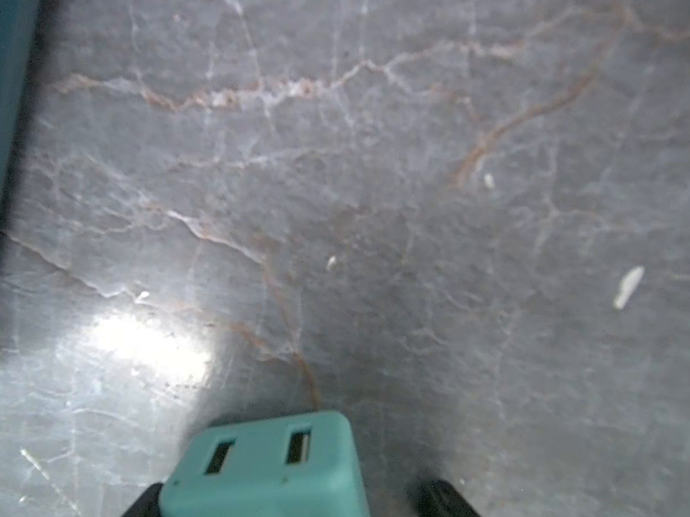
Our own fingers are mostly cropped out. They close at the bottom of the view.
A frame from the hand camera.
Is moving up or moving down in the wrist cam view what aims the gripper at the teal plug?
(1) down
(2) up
(2) up
